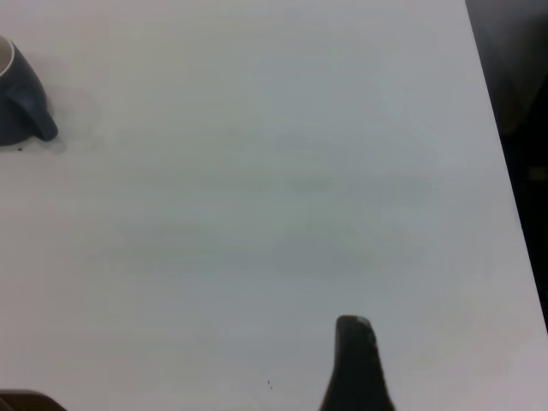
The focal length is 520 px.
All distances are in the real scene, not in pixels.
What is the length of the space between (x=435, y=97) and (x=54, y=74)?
436 millimetres

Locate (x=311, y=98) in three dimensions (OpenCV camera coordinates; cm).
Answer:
(4.8, -12.8, 59.4)

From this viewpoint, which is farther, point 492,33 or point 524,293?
point 492,33

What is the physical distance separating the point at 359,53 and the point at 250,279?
317mm

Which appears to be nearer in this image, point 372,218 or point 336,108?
point 372,218

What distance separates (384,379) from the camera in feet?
1.465

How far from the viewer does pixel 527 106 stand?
1035 mm

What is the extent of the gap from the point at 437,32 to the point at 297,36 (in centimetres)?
17.3

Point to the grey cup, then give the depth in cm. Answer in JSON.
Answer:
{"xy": [17, 98], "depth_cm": 49.6}

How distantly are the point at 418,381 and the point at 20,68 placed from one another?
0.462 metres

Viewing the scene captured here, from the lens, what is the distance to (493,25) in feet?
3.038

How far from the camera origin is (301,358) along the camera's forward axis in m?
0.453

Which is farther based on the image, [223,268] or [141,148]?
[141,148]

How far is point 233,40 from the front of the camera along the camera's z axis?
634mm

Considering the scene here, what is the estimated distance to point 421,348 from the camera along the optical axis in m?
0.460

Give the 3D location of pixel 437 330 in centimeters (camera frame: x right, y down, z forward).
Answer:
(15.0, 10.8, 46.8)

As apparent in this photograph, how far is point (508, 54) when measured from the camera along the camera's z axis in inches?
38.23

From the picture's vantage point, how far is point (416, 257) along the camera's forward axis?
1.646ft
